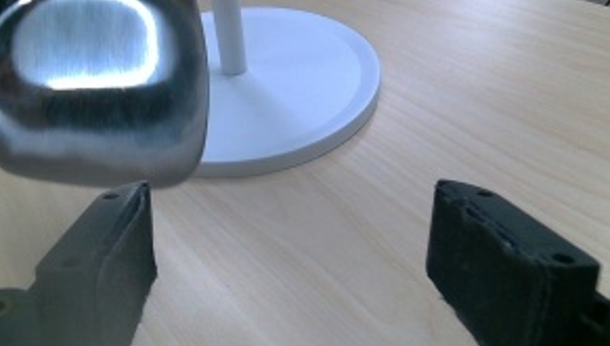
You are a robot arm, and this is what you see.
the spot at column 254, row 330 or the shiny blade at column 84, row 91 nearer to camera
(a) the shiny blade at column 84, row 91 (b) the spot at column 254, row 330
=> a
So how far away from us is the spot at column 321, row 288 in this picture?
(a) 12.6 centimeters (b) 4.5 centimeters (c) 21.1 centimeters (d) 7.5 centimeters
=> c
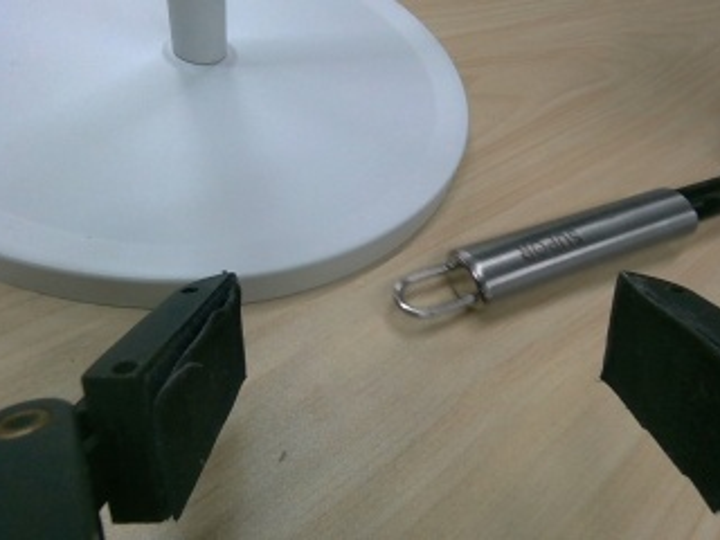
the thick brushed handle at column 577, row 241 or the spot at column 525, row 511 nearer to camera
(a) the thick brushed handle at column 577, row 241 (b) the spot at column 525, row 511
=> b
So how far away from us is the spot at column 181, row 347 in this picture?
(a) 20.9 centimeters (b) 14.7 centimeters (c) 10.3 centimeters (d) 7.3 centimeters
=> d
